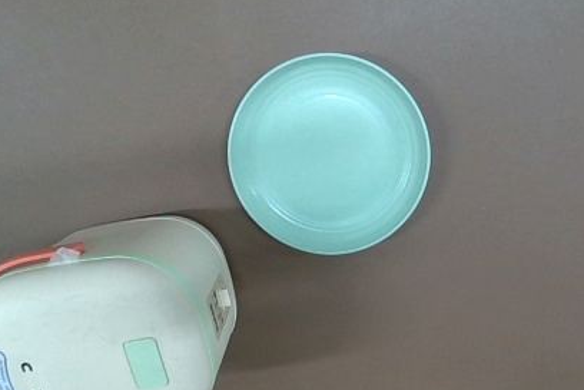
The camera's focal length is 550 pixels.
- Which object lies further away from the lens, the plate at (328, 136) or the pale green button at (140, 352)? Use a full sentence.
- Of the pair the plate at (328, 136) and the pale green button at (140, 352), the one farther out is the plate.
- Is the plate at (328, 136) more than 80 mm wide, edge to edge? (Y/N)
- Y
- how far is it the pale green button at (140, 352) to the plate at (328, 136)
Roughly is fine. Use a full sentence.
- The distance from the pale green button at (140, 352) to the plate at (328, 136) is 267 mm.
